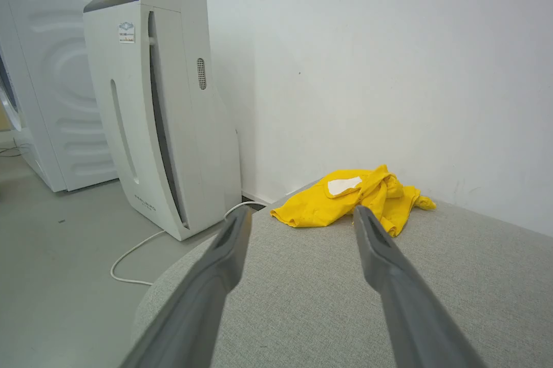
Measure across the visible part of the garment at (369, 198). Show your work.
Real size ~ 24.8 cm
Edge pixels: (300, 192), (435, 205)
Size in pixels = sqrt((435 - 300)**2 + (205 - 192)**2) = 136 px
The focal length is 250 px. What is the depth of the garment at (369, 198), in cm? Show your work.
Distance = focal length * real size / size in pixels = 250 * 24.8 / 136 = 45.6 cm
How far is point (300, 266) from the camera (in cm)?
32.1
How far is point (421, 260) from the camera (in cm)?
32.3
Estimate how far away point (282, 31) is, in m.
0.784
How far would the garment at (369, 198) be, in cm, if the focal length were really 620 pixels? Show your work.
Distance = focal length * real size / size in pixels = 620 * 24.8 / 136 = 113.1 cm
